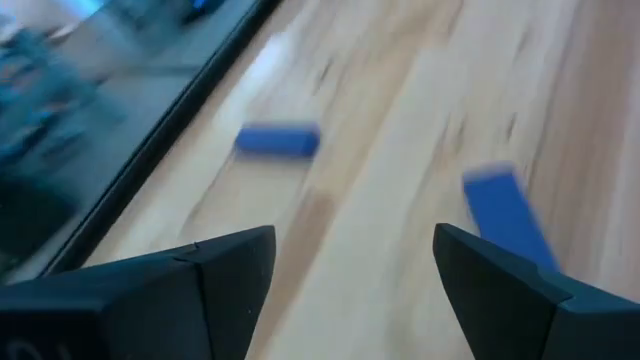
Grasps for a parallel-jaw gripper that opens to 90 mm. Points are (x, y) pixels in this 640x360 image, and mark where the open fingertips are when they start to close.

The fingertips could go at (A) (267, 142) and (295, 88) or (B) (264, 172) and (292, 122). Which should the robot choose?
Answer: B

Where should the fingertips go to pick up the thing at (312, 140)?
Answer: [[265, 170], [288, 124]]

